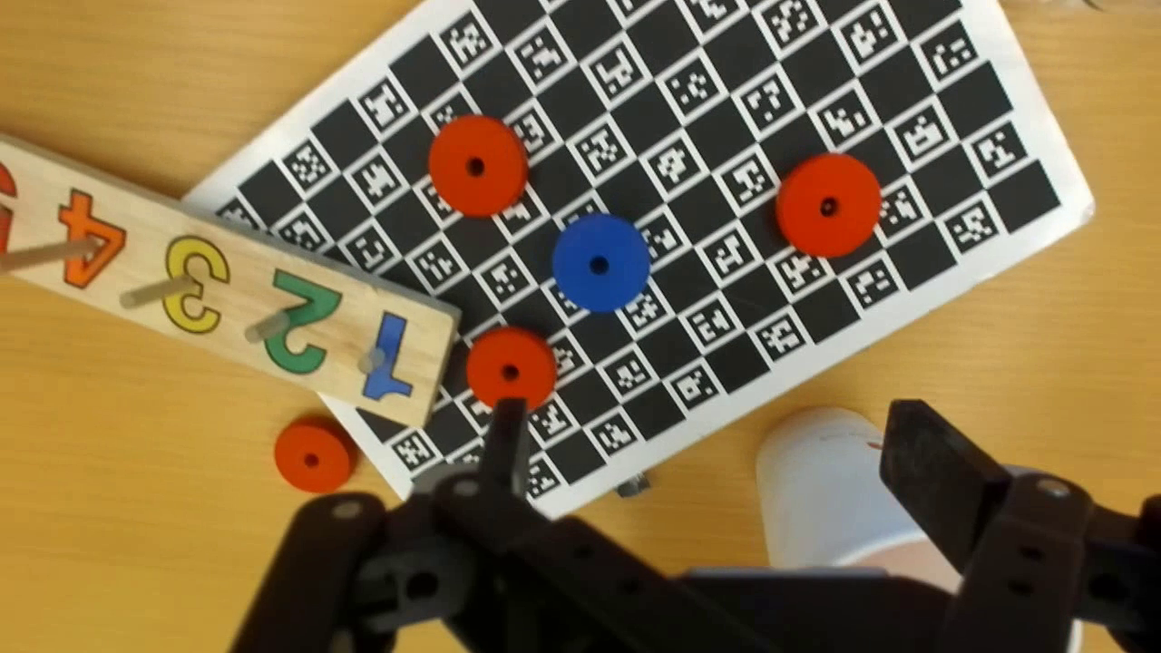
1. if the fingers only open to 70 millimetres, is the small blue round disc at (602,250) too wide for them?
No.
2. Using the small orange-red round disc at (828,207) as the anchor, say whether the small blue round disc at (602,250) is right or left of it in the image.
Left.
3. Work out the camera-relative left/right, up/down and forward/back move that takes the small blue round disc at (602,250) to the spot where the black-and-white chequered marker board at (671,98) is.
Right by 25 millimetres, up by 55 millimetres, back by 8 millimetres.
4. With the gripper camera view in mind, would the small orange-red round disc at (828,207) be wider than 20 millimetres?
Yes.
